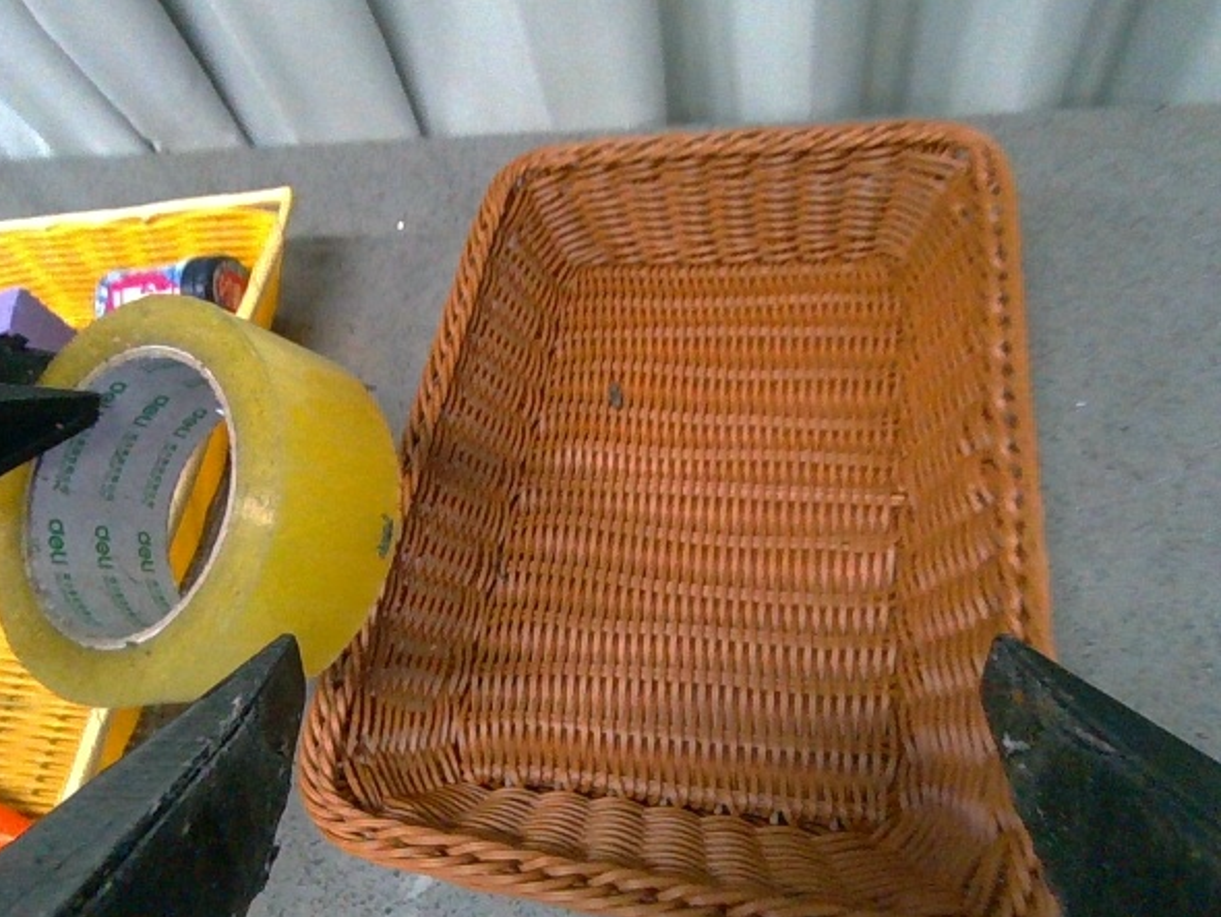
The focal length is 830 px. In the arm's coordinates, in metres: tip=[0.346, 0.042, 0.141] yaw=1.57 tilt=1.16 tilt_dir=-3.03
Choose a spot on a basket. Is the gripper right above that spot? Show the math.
Basket: pixel (657, 679)
Spot straight below the gripper: (725, 889)
Error right in the picture ≈ -0.022 m
Error up in the picture ≈ 0.084 m
Picture right, in the arm's axes = (cos(yaw), sin(yaw)) = (cos(1.57), sin(1.57)) = (0.001, 1.000)
Picture up, in the arm's axes = (-sin(yaw), cos(yaw)) = (-1.000, 0.001)
Move = error right × picture right + error up × picture up = -0.022 × (0.001, 1.000) + 0.084 × (-1.000, 0.001) = (-0.084, -0.022) m
Target = tip + move = (0.346, 0.042) + (-0.084, -0.022) = (0.262, 0.020) m
Length of the move = √((-0.084)² + (-0.022)²) = 0.087 m
Lined up (within 0.02 m)? 0.087 ≥ 0.02, so no
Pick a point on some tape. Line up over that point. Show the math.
Tape: pixel (106, 617)
Spot straight below the gripper: (725, 889)
Error right in the picture ≈ -0.161 m
Error up in the picture ≈ 0.060 m
Picture right, in the arm's axes = (cos(yaw), sin(yaw)) = (cos(1.57), sin(1.57)) = (0.001, 1.000)
Picture up, in the arm's axes = (-sin(yaw), cos(yaw)) = (-1.000, 0.001)
Move = error right × picture right + error up × picture up = -0.161 × (0.001, 1.000) + 0.060 × (-1.000, 0.001) = (-0.060, -0.161) m
Target = tip + move = (0.346, 0.042) + (-0.060, -0.161) = (0.286, -0.119) m
Length of the move = √((-0.060)² + (-0.161)²) = 0.172 m
Lined up to begin with (within 0.02 m)? 0.172 ≥ 0.02, so no
